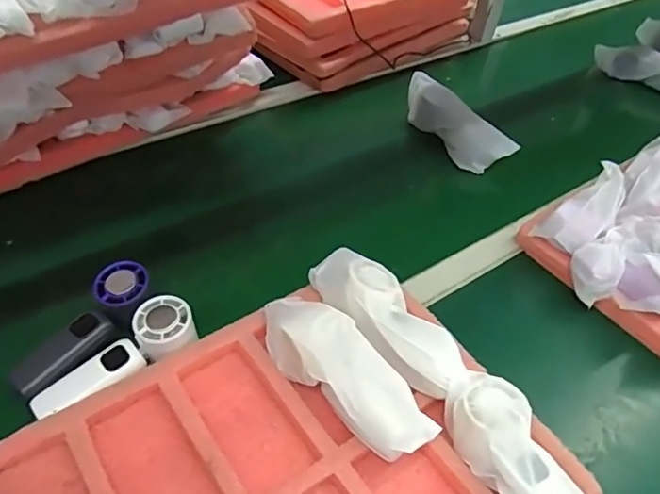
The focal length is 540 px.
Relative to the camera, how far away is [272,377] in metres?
0.505

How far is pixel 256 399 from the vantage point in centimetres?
50.3

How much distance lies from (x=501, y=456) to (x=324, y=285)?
0.231 meters

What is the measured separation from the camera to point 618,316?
0.608 metres

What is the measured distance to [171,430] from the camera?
46.8 cm

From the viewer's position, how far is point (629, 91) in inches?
42.86

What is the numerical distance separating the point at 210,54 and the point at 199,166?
20.6 centimetres

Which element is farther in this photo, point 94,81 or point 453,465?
point 94,81

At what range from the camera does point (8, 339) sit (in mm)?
574

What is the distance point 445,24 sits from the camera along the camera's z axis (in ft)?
3.698

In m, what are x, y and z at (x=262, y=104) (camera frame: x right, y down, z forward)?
(-0.113, -0.240, 0.905)

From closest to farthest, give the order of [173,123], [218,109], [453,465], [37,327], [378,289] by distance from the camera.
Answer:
1. [453,465]
2. [378,289]
3. [37,327]
4. [173,123]
5. [218,109]

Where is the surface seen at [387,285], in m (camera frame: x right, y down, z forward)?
(0.057, 0.038, 0.534)

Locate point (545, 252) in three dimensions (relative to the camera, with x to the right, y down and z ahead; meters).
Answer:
(0.266, 0.006, 0.665)

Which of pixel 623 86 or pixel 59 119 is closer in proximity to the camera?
pixel 59 119

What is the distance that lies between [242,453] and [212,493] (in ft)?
0.142

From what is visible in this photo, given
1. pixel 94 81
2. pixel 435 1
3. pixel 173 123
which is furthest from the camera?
pixel 435 1

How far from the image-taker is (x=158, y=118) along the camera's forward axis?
76.9 centimetres

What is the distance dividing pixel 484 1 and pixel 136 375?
100.8 cm

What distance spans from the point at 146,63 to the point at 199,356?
399 mm

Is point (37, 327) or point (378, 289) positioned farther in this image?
point (37, 327)

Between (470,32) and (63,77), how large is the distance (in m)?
0.850

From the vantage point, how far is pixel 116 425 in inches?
18.32
